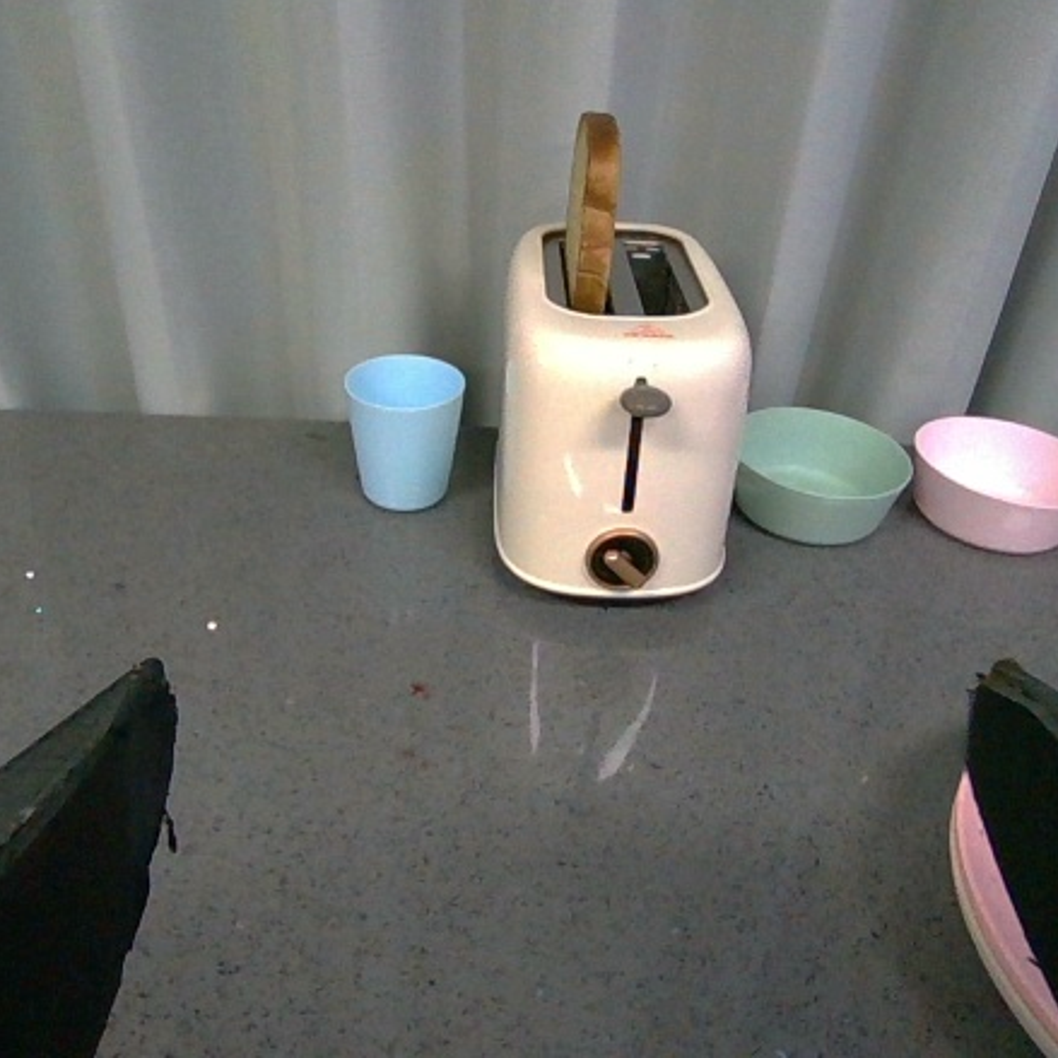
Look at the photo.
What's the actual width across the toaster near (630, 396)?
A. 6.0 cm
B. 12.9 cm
B.
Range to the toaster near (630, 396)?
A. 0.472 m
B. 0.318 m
A.
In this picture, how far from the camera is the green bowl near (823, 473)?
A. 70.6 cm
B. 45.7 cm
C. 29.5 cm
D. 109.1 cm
A.
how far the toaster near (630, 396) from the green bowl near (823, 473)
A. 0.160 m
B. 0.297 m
B.
